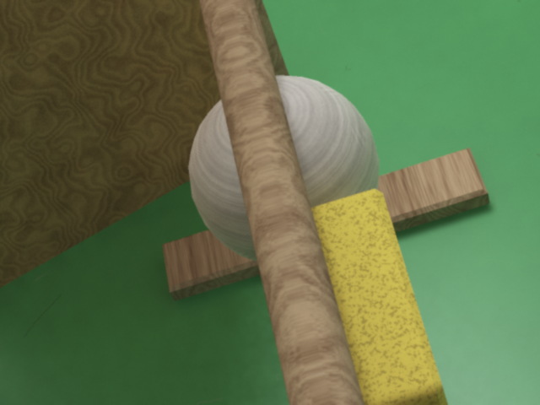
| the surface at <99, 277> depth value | 23.5 inches |
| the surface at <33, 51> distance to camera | 20.4 inches |
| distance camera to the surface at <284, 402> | 20.7 inches |
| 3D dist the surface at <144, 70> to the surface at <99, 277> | 4.4 inches |
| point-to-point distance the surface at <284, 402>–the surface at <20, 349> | 5.6 inches |
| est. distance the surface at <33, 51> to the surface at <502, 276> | 9.3 inches |
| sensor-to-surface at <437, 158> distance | 22.5 inches |
